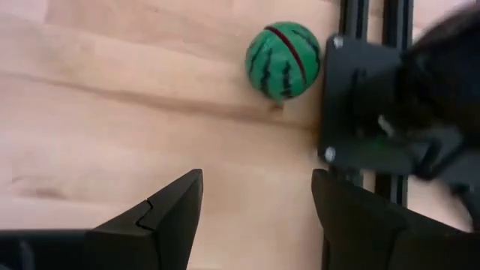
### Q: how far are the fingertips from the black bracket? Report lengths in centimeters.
roughly 14.5 cm

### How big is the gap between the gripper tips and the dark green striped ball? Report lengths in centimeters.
roughly 11.5 cm

